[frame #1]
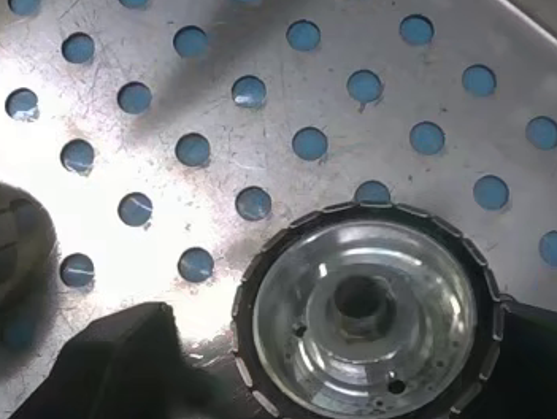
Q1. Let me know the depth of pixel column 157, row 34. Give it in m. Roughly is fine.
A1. 0.12 metres.

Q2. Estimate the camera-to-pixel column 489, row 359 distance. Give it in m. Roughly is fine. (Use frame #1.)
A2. 0.09 metres.

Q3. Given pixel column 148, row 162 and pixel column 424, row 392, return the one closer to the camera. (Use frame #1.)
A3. Pixel column 424, row 392.

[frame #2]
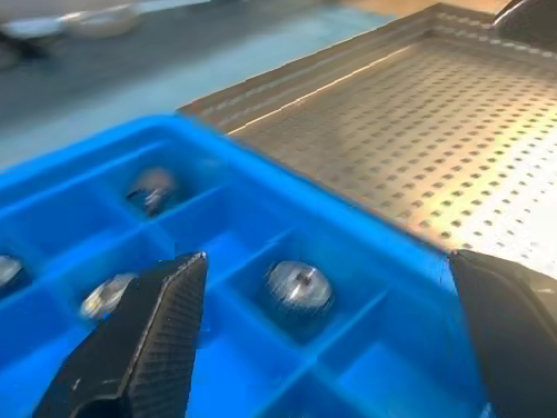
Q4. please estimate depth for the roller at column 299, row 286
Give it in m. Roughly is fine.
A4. 0.20 metres.

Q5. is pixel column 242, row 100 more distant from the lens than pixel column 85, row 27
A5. Nope.

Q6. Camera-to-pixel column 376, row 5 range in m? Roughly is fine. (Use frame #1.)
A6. 0.12 metres.

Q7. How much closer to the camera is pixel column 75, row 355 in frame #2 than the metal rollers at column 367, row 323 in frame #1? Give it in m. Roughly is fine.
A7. 0.03 metres.

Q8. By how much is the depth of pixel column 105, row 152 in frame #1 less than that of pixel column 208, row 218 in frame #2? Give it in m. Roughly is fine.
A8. 0.14 metres.

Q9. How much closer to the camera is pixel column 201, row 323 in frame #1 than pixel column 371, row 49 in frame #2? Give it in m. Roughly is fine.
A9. 0.39 metres.

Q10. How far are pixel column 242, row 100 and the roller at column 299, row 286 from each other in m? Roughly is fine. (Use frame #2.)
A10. 0.23 metres.

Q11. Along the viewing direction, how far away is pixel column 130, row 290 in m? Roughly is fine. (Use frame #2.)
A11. 0.08 metres.

